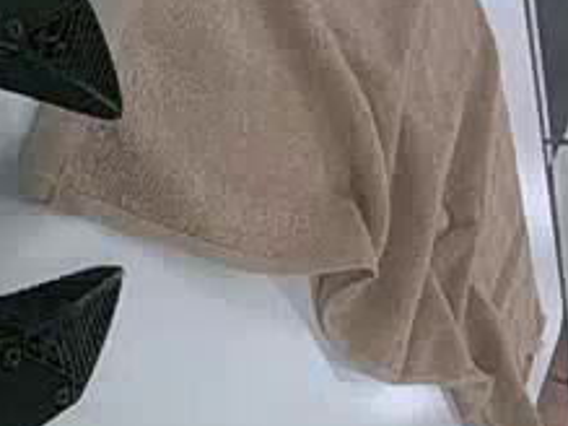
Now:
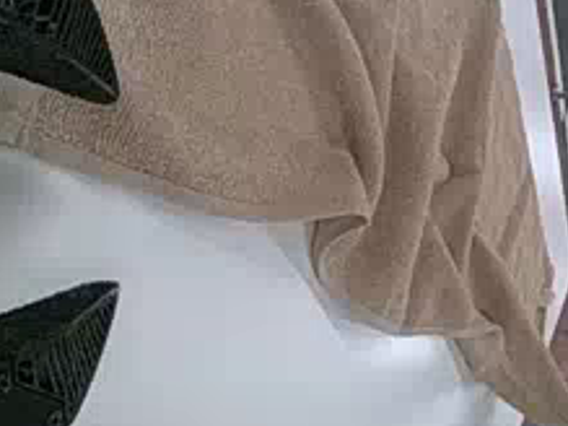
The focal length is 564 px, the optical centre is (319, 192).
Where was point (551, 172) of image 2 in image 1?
[541, 218]
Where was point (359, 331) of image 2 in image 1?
[359, 380]
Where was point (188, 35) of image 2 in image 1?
[212, 95]
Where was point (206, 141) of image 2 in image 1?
[223, 196]
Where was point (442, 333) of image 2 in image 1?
[437, 383]
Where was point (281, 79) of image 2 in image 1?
[295, 136]
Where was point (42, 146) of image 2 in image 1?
[72, 202]
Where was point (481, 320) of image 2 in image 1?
[474, 371]
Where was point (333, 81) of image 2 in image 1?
[343, 138]
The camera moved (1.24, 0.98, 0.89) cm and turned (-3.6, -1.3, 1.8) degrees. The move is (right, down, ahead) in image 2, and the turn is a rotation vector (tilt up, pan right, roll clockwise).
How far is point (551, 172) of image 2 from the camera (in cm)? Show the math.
Match in image 1: (541, 218)
Lens distortion: small
With the camera's turn undone = (541, 218) rotated by (3.6, 1.3, -1.8) degrees = (556, 175)
Disparity in x = 556 - 551 = 5 px, too small to triangulate
Depth by eye ≈ 72.9 cm
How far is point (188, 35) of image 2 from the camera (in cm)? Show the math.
Match in image 1: (212, 95)
Lens distortion: small
With the camera's turn undone = (212, 95) rotated by (3.6, 1.3, -1.8) degrees = (220, 62)
Disparity in x = 220 - 188 = 32 px
Pixels from centre = 220 - 319 = -99 px
Depth = (focal length · move right - pixels from centre · move ahead) / disparity = (564 · 1.24 - (-99) · 0.89) / 32 = (699.36 - (-88.11)) / 32 = 787.47 / 32 = 24.6 cm
